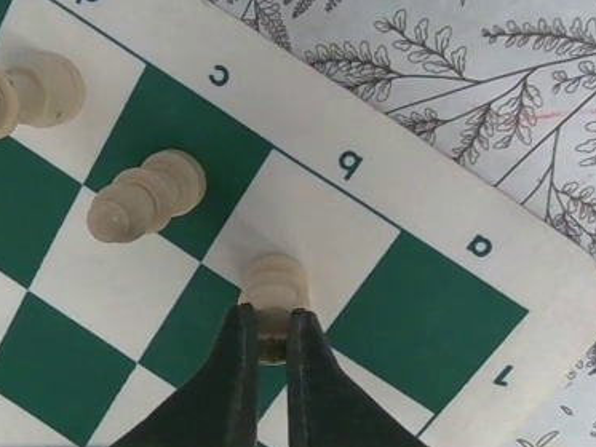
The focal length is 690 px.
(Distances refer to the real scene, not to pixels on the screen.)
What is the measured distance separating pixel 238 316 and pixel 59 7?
0.091m

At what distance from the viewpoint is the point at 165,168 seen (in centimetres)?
16.1

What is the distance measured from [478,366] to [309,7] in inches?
3.84

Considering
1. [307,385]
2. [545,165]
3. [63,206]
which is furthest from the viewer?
[63,206]

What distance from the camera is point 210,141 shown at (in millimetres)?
170

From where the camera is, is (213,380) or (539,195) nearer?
(213,380)

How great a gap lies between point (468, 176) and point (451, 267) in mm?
23

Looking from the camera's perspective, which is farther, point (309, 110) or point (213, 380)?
point (309, 110)

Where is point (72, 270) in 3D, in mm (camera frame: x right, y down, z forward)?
(-61, 13, 186)

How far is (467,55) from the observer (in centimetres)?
15.5

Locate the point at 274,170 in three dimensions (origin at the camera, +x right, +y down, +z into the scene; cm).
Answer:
(-0.6, -1.3, 16.9)

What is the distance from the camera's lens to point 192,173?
0.166 meters

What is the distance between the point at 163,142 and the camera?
6.75 inches

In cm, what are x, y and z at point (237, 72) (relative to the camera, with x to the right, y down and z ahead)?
(-1.4, -3.6, 16.4)

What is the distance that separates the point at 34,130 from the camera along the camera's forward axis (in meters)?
0.177

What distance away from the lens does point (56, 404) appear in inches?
7.87

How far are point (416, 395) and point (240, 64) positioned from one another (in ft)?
0.312

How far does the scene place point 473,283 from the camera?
0.168 metres

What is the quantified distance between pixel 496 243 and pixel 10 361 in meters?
0.140

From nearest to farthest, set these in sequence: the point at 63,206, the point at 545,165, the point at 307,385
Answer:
the point at 307,385, the point at 545,165, the point at 63,206

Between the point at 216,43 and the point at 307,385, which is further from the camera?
the point at 216,43

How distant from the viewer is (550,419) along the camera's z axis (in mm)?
176

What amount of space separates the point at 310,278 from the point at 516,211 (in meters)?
0.053
